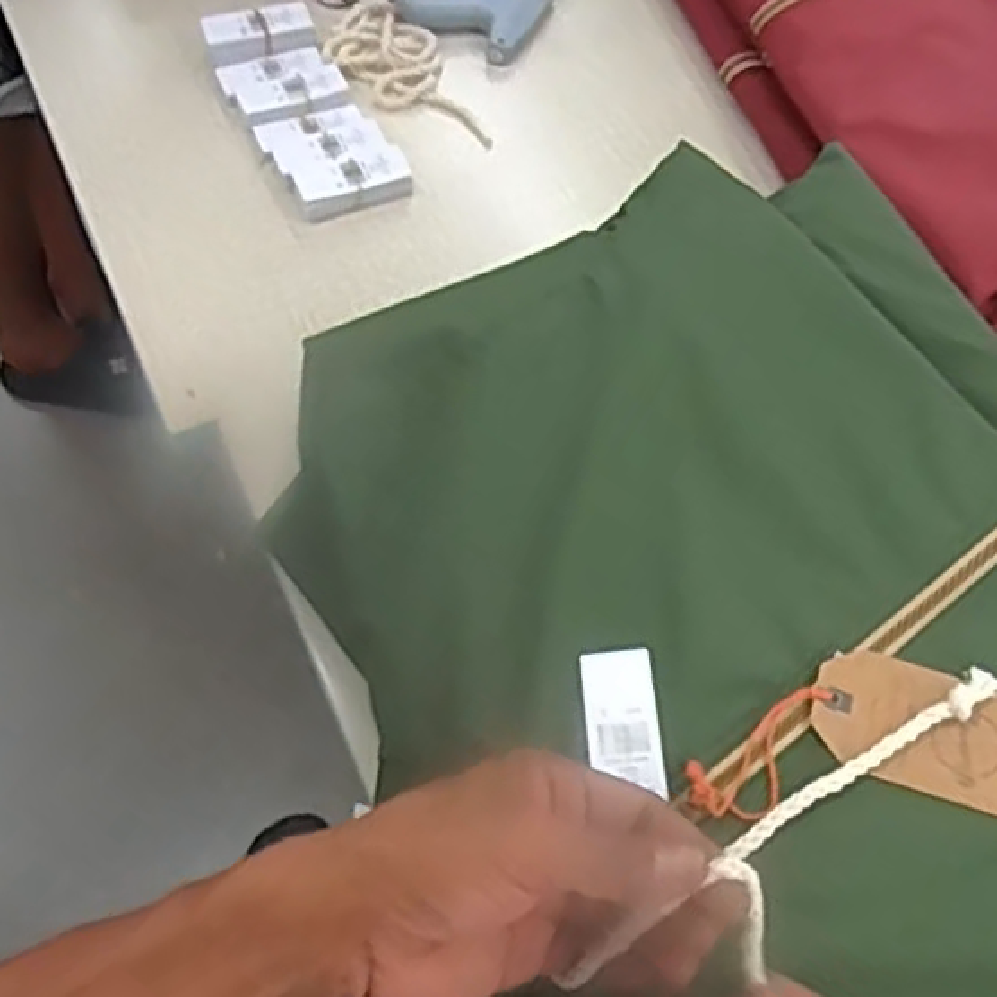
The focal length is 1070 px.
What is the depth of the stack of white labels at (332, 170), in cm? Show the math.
Edges: (252, 128), (411, 191)
Actual span ~ 12.5 cm
Span in pixels = sqrt((411 - 252)**2 + (191 - 128)**2) = 171 px
Distance from the camera = focal length * actual span / span in pixels = 1070 * 12.5 / 171 = 78.2 cm
